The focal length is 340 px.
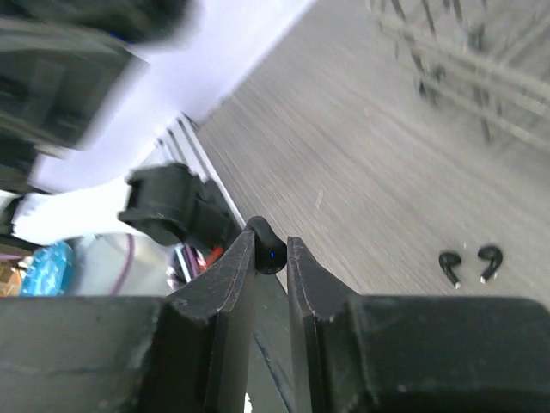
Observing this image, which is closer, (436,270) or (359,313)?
(359,313)

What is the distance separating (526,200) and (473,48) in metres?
0.17

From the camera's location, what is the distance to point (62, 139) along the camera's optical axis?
0.553ft

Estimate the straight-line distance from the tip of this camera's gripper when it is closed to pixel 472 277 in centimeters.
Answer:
22.4

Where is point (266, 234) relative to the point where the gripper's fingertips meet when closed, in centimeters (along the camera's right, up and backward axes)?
(-0.1, 0.6, 0.6)

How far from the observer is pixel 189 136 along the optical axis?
63.8 centimetres

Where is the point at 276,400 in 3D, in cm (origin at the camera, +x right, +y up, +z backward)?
(0.0, -20.0, -34.4)

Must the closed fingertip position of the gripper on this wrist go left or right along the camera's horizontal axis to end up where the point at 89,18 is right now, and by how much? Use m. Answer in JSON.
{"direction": "left", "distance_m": 0.061}

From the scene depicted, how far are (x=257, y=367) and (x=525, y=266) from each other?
276 mm

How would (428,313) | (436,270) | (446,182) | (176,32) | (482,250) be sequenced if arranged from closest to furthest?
1. (428,313)
2. (176,32)
3. (482,250)
4. (436,270)
5. (446,182)

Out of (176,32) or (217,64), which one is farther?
(217,64)

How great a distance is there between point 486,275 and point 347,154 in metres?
0.20

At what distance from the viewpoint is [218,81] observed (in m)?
0.67

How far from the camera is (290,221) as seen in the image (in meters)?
0.42

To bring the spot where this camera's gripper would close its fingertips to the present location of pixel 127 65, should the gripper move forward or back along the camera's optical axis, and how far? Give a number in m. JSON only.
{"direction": "back", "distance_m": 0.026}

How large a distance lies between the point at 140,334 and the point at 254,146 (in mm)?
498

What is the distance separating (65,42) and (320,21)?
0.50m

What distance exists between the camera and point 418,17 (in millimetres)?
425

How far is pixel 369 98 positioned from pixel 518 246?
0.24 metres

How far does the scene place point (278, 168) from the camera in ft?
1.54

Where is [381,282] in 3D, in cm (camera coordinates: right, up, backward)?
(10.4, -7.5, -33.0)

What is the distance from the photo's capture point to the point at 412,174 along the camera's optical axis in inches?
13.95

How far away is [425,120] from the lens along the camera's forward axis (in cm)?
36.8

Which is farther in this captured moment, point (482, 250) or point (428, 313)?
point (482, 250)

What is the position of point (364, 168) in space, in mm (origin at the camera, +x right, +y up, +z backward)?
(103, 44, -390)

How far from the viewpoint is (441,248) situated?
0.31 m

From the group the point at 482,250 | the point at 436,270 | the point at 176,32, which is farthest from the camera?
the point at 436,270
